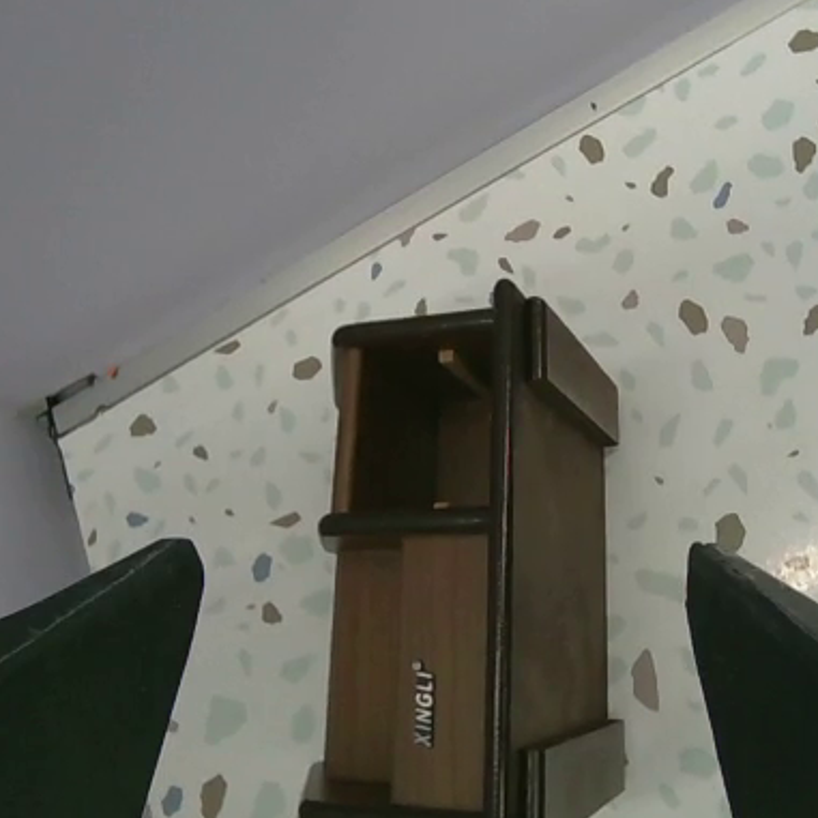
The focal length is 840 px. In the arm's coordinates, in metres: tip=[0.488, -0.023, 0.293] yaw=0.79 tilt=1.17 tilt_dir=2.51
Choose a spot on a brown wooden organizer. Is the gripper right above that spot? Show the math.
Brown wooden organizer: pixel (469, 733)
Going straight down, the gripper lands at: (652, 633)
Offset right in the picture ≈ -0.046 m
Offset up in the picture ≈ -0.039 m
Picture right, in the arm's axes = (cos(yaw), sin(yaw)) = (cos(0.79), sin(0.79)) = (0.704, 0.710)
Picture up, in the arm's axes = (-sin(yaw), cos(yaw)) = (-0.710, 0.704)
Move = offset right · picture right + offset up · picture up = -0.046 · (0.704, 0.710) + (-0.039) · (-0.710, 0.704) = (-0.005, -0.060) m
Target = tip + move = (0.488, -0.023) + (-0.005, -0.060) = (0.483, -0.083) m
Distance to move = √((-0.005)² + (-0.060)²) = 0.060 m
Lined up (within 0.02 m)? 0.060 ≥ 0.02, so no
